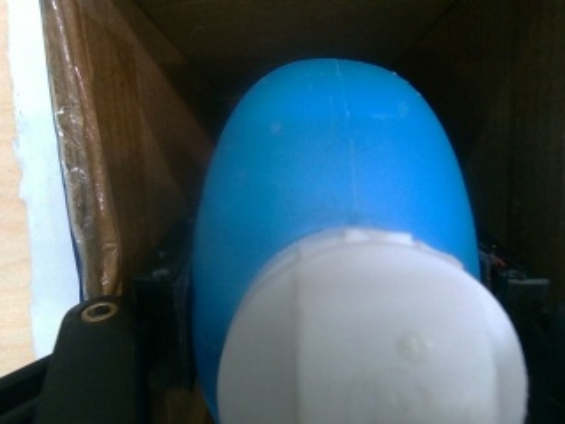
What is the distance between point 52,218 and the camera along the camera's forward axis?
24.0cm

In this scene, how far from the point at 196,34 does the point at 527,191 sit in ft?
0.33

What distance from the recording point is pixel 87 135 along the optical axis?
0.226 ft

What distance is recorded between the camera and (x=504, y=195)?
9.2 centimetres

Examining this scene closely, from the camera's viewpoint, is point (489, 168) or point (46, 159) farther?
point (46, 159)

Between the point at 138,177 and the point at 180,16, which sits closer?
the point at 138,177

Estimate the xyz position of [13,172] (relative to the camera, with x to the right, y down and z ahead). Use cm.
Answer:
(-17.7, -2.6, 25.0)

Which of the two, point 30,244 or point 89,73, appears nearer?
point 89,73

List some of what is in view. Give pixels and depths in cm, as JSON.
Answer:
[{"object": "blue bottle", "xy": [332, 166], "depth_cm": 7.2}]

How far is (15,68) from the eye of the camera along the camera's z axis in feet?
0.77

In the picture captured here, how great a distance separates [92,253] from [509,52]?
105 millimetres

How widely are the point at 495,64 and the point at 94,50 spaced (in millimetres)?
95

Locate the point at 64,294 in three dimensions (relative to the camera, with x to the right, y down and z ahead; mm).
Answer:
(-143, 54, 250)

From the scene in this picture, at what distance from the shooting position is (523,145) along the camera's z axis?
0.09 m

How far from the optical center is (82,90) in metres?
0.07

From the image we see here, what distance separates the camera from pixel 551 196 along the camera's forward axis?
0.08 m

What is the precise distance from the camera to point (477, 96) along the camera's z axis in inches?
4.31

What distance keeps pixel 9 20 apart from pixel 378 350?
0.29 m
